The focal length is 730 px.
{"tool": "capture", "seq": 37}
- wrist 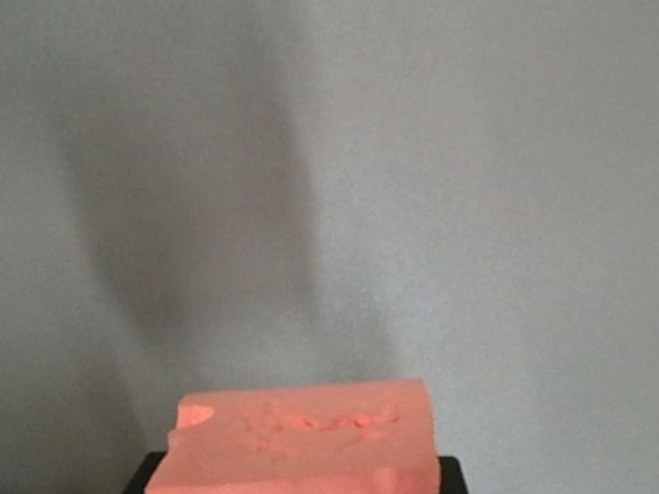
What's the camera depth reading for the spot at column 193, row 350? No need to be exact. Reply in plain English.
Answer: About 28 cm from the camera.
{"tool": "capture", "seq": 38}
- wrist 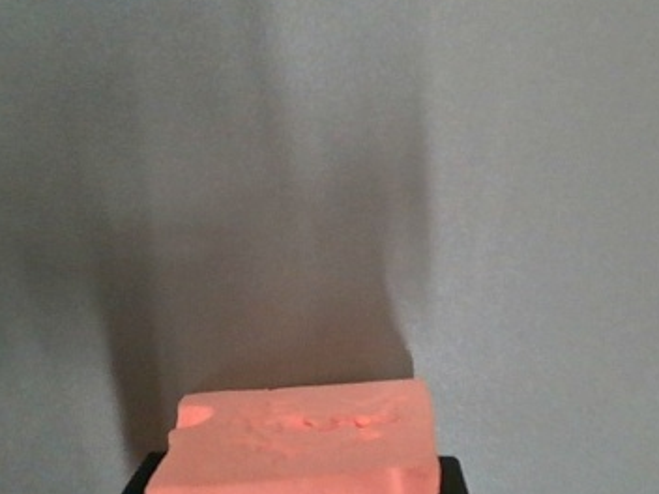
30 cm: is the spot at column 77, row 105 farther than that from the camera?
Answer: No.
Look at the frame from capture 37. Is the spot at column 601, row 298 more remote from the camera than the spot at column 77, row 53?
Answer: Yes.
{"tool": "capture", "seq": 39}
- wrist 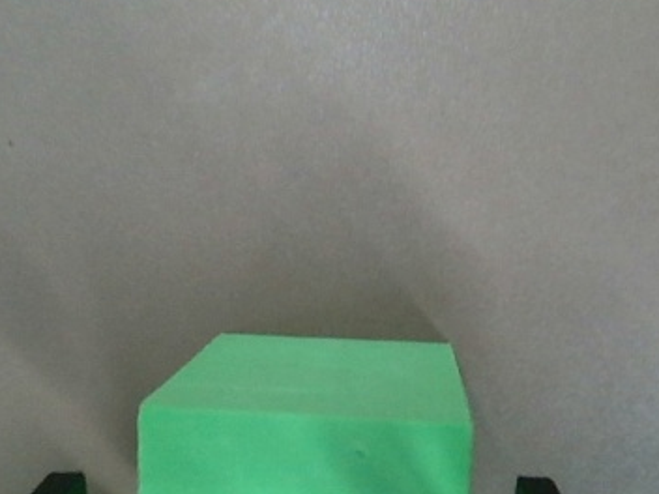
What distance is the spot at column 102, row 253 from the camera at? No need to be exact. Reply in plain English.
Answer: Its depth is about 19 cm.
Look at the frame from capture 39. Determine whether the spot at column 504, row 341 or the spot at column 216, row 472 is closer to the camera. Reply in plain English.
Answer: The spot at column 216, row 472, I think.
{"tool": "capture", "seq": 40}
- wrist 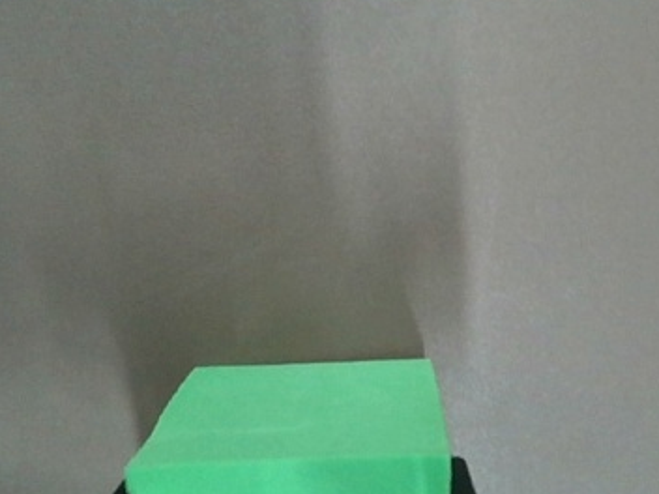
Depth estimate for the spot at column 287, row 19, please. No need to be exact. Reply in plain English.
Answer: That's 17 cm.
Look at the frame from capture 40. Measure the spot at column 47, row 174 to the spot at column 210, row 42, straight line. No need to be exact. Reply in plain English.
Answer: My estimate is 5 cm.
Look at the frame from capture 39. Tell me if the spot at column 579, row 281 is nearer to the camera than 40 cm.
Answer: Yes.
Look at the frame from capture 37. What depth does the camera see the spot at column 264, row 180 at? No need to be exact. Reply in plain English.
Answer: Looks like 26 cm.
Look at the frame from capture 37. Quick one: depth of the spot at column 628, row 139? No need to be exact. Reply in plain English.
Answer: 27 cm.
